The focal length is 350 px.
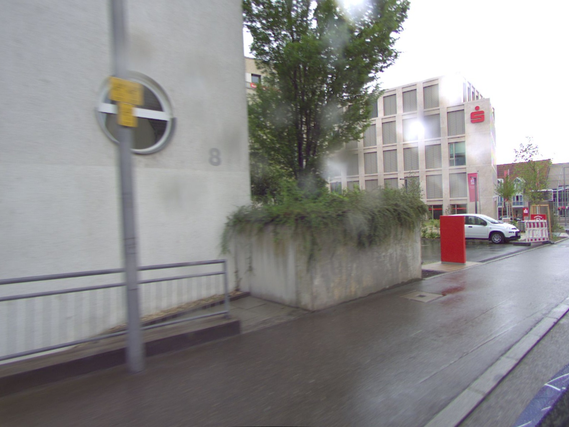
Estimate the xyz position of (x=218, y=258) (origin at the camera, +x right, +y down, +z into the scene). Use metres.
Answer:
(-1.21, 0.79, 6.41)

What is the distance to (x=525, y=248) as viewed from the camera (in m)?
14.1

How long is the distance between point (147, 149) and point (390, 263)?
479 cm

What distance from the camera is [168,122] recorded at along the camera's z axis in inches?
230

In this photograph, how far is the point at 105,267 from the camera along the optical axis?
5.06 metres

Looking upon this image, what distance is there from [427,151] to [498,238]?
1209 inches

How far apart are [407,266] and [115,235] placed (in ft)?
18.0

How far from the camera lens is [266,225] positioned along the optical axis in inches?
234

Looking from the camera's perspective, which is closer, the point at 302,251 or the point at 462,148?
the point at 302,251

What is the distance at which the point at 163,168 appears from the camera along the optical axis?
569 cm

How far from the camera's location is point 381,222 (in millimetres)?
6347

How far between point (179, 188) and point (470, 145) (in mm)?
45604

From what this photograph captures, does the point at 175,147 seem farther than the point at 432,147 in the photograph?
No

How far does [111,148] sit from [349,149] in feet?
161

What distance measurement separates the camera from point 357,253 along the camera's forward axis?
6.06 m

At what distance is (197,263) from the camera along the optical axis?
6103mm

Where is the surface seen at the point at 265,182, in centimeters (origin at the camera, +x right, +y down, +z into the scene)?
(-57, -90, 1066)

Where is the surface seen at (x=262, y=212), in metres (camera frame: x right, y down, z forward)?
(-0.38, -0.02, 6.13)

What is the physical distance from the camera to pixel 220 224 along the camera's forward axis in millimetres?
6441

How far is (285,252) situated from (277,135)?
310 cm

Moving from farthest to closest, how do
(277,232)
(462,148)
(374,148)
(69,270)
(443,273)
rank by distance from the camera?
(374,148)
(462,148)
(443,273)
(277,232)
(69,270)

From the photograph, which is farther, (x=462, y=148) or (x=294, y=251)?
(x=462, y=148)

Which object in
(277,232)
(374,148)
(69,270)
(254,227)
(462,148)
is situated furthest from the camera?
(374,148)
